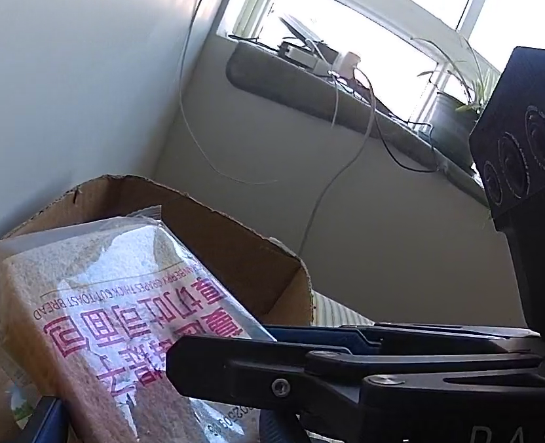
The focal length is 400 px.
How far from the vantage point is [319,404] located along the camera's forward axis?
8.0 centimetres

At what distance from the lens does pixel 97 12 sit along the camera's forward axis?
196mm

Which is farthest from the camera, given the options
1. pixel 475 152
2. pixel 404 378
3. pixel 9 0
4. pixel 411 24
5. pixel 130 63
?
pixel 411 24

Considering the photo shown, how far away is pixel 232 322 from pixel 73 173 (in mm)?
199

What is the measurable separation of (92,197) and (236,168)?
1.483 ft

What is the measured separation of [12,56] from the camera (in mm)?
132

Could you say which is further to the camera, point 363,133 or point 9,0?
point 363,133

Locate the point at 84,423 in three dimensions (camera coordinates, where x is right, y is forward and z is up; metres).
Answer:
(-0.047, 0.086, -0.052)

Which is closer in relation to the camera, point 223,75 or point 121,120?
point 121,120

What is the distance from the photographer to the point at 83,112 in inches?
9.71

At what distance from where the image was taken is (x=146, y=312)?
0.126 meters

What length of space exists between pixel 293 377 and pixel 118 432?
0.156ft

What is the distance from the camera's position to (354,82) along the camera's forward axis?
2.347 feet

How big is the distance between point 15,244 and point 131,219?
0.054 m

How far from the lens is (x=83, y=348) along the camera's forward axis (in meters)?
0.100

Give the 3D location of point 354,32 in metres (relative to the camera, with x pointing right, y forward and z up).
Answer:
(0.326, 1.323, 0.678)

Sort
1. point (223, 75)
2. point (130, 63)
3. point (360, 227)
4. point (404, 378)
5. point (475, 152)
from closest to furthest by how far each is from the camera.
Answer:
point (404, 378) < point (475, 152) < point (130, 63) < point (223, 75) < point (360, 227)

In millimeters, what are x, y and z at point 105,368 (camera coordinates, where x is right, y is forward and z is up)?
(-46, 100, -41)

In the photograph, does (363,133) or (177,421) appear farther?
(363,133)

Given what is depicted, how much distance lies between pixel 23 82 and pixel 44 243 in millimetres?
85

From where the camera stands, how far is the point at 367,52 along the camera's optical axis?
135.0cm

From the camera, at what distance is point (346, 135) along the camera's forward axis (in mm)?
686

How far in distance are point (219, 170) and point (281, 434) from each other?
0.644 m
